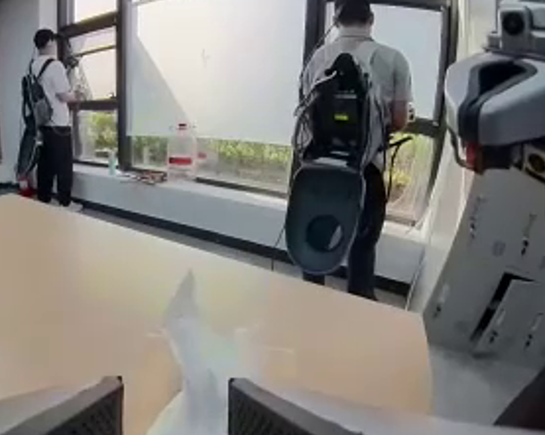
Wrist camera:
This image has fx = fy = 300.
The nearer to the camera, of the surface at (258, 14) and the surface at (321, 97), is the surface at (321, 97).
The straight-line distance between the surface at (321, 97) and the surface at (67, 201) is 8.2 feet.
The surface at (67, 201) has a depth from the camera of 7.9 feet.
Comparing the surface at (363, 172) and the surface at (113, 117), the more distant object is the surface at (113, 117).
